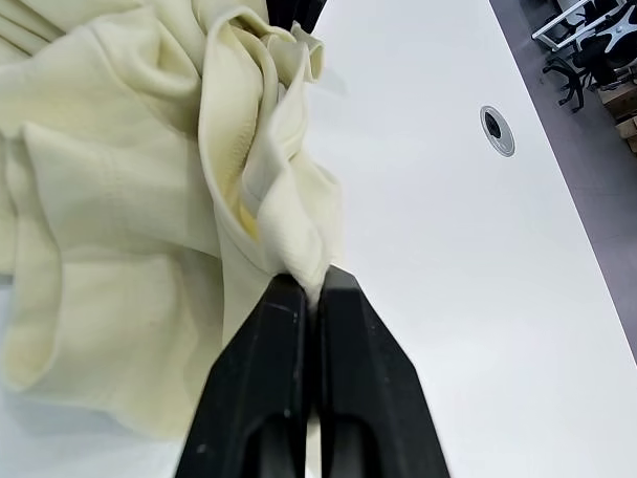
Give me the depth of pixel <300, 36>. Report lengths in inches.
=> That's 7.1 in.
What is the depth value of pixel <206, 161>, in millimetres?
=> Somewhere near 109 mm.
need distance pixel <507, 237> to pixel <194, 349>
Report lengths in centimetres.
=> About 27.8 cm apart.
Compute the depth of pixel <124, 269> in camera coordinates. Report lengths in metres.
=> It's 0.111 m away.
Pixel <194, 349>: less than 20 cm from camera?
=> yes
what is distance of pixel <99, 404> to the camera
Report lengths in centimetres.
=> 9.6 cm.
